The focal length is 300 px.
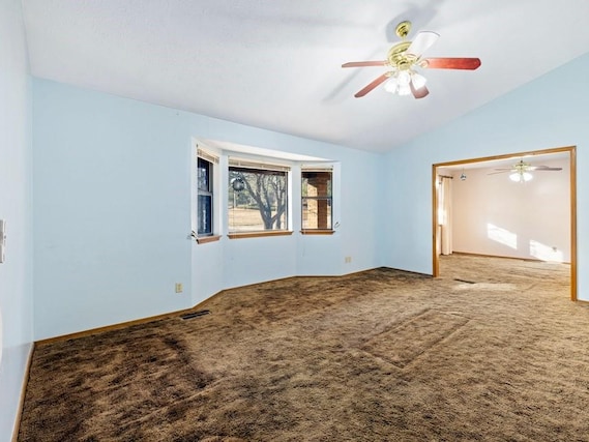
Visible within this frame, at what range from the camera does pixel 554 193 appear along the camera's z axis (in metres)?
6.51

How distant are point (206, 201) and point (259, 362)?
2.58 m

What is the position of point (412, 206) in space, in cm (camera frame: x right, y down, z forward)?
(223, -27, 545)

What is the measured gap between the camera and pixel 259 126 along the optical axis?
4.14 m

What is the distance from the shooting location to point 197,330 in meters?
2.96

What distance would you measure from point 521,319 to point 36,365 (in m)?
4.46

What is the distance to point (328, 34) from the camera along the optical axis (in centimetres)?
256

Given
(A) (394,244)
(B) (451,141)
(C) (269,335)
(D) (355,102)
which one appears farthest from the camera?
(A) (394,244)

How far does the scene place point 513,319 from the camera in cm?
306

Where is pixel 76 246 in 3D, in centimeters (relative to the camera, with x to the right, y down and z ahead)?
(-203, 24, 286)

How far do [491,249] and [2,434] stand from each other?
29.1 ft

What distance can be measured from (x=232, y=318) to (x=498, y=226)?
726 centimetres

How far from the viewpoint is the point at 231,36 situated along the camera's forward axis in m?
2.44

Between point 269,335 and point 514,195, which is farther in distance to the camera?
point 514,195

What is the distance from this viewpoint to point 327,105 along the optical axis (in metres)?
3.74

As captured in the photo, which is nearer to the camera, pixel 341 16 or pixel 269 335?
pixel 341 16

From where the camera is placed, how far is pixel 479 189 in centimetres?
767

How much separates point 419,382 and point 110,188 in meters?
3.20

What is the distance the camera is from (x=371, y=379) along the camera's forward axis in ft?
6.62

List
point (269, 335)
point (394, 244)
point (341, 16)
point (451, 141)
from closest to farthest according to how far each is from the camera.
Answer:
point (341, 16)
point (269, 335)
point (451, 141)
point (394, 244)

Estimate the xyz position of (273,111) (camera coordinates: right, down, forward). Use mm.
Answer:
(-251, -1376, 3721)

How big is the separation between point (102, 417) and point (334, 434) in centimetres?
132
